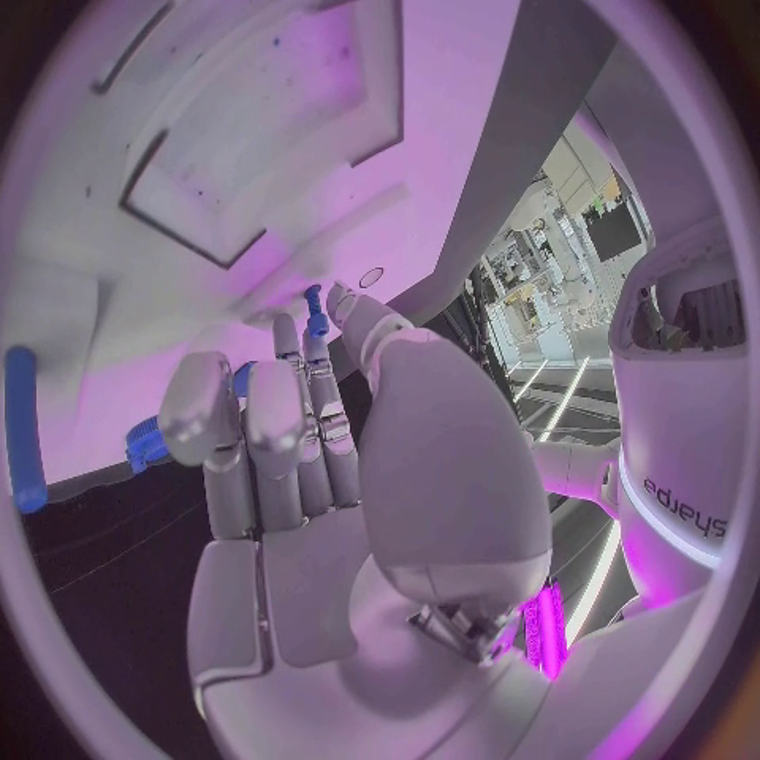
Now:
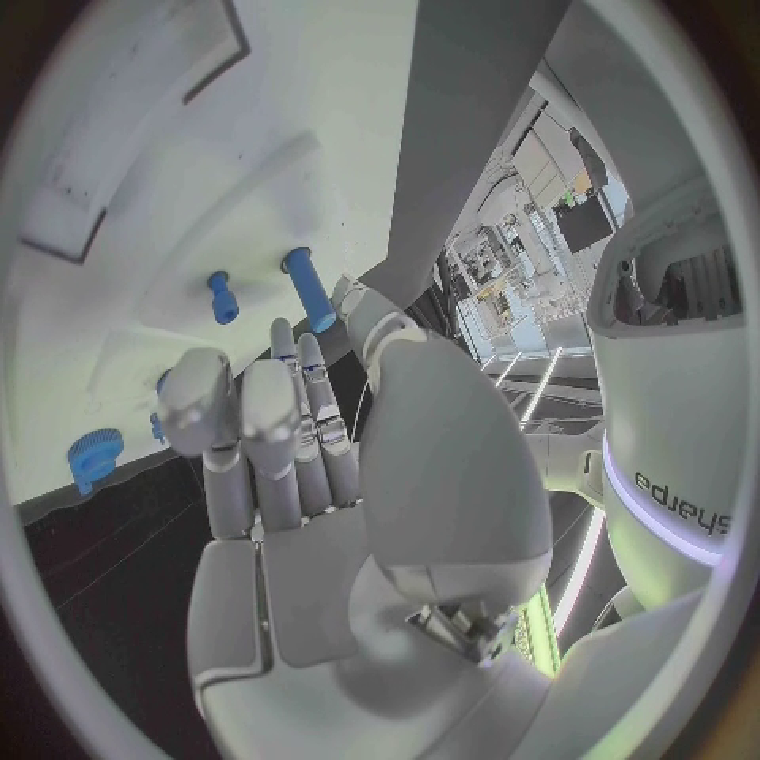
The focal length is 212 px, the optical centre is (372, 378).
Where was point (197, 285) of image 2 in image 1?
[287, 292]
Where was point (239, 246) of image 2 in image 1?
[331, 261]
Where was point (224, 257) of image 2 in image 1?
[316, 270]
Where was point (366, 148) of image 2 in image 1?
[440, 186]
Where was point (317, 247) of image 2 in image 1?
[387, 267]
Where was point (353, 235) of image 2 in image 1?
[414, 253]
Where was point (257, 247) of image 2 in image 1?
[343, 263]
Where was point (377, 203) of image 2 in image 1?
[438, 227]
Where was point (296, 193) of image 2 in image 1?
[383, 221]
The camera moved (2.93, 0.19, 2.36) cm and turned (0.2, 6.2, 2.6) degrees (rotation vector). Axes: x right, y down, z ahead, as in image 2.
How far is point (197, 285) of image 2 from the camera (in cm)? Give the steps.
Match in image 1: (287, 292)
Lens distortion: too large to triangulate
Depth: about 8.6 cm
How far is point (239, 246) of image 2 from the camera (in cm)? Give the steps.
Match in image 1: (331, 261)
Lens distortion: too large to triangulate
Depth: about 8.9 cm
